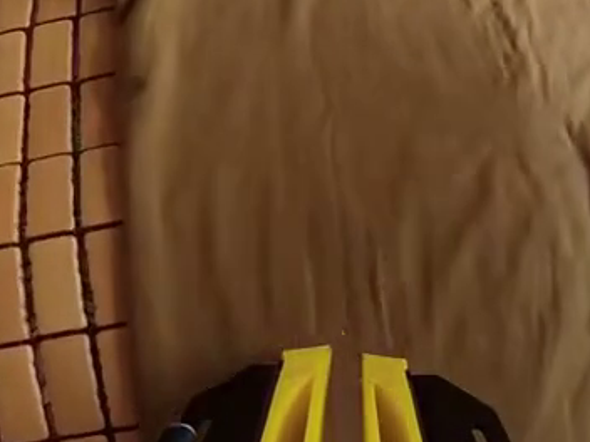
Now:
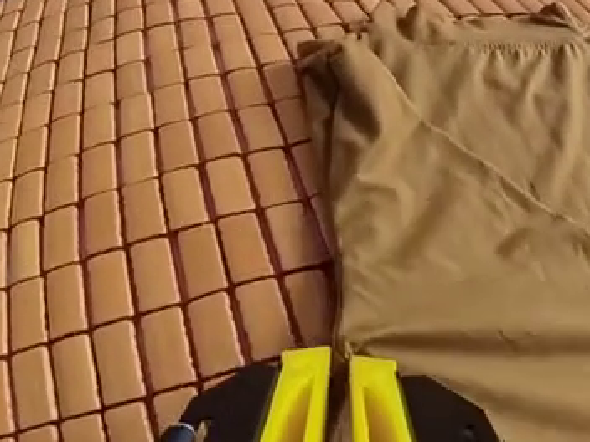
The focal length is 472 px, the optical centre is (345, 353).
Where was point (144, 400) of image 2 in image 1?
[32, 23]
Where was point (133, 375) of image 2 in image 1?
[28, 5]
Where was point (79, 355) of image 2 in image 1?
out of view
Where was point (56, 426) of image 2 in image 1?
out of view
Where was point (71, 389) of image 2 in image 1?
out of view
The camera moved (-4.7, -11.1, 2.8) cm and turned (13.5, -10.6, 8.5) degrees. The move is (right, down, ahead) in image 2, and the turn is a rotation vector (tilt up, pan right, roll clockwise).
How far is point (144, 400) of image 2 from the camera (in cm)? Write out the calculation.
In image 1: (32, 23)
Lens distortion: too large to triangulate
Depth ≈ 19.1 cm
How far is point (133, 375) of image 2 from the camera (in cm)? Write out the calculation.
In image 1: (28, 5)
Lens distortion: too large to triangulate
Depth ≈ 19.2 cm
